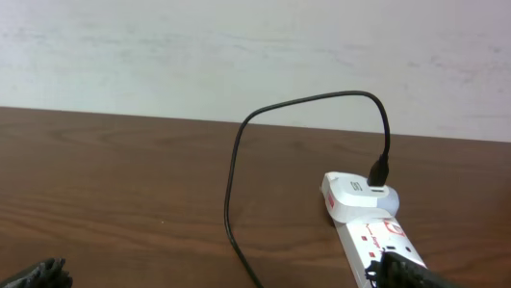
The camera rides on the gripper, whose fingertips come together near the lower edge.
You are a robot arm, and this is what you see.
Question: left or right of the jaws: the white power strip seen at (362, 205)
Answer: right

Question: How far in front of the tool tip does the white power strip sit along the gripper's pointing direction, ignoring sideways offset? [cm] Number only.
Answer: 20.5

